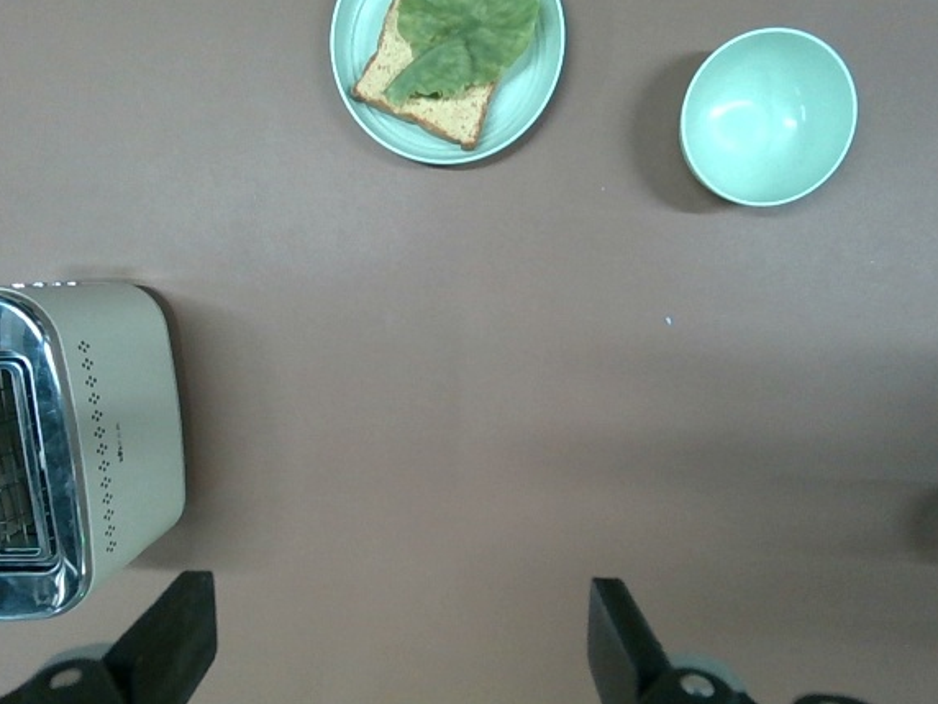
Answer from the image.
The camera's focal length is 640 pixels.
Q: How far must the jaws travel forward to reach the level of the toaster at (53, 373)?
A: Roughly 11.3 in
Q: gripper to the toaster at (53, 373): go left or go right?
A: Left
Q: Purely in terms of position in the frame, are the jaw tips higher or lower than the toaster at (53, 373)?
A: Lower
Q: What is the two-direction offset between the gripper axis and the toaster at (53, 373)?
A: 10.5 in left, 1.4 in up
